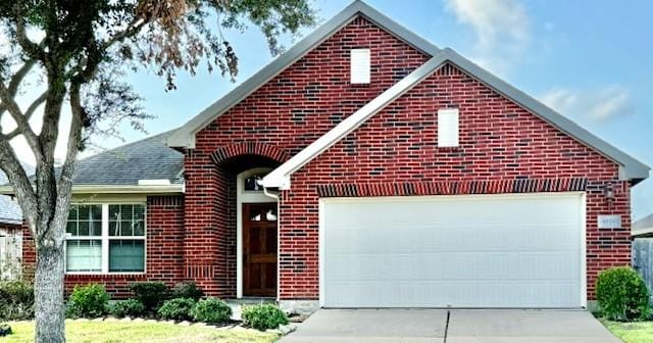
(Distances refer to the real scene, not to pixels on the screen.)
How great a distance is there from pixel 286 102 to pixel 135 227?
15.1ft

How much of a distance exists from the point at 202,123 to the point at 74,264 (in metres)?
4.65

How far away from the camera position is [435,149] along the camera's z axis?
17016mm

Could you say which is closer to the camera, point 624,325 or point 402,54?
point 624,325

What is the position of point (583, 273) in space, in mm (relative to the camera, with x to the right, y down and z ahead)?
(4920, 1947, 16625)

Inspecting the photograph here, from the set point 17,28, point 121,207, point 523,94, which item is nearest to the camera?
point 17,28

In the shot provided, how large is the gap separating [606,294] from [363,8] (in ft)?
26.0

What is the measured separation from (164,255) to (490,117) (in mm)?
7891

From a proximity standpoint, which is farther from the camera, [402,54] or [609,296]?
[402,54]

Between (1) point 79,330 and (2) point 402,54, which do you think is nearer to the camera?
(1) point 79,330

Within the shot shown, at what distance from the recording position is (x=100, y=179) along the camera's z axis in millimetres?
19969

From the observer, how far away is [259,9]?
16.6 metres

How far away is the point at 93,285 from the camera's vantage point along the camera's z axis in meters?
18.0

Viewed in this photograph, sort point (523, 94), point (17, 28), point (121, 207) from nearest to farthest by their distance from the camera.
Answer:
1. point (17, 28)
2. point (523, 94)
3. point (121, 207)

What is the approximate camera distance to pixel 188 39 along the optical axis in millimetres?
16031

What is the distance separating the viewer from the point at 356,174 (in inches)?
675

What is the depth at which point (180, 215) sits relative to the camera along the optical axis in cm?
1955

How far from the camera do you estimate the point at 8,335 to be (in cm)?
1455

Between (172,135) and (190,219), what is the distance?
6.13 feet

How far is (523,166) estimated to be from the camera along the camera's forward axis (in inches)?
663

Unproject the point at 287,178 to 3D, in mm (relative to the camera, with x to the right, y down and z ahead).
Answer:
(-784, 132, 17297)

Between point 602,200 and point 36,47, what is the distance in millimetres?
10596

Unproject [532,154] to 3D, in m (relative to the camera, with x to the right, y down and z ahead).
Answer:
(3.98, -0.33, 16.80)
